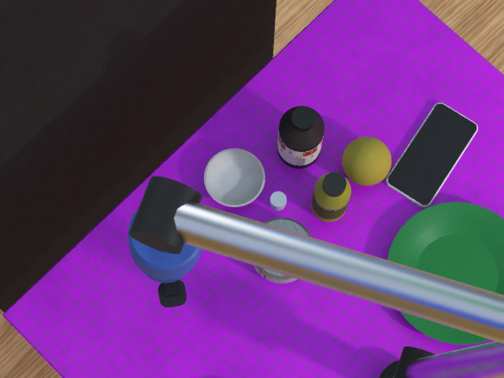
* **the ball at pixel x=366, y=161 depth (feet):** 5
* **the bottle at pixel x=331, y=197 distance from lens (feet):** 5
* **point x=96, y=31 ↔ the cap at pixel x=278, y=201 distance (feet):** 1
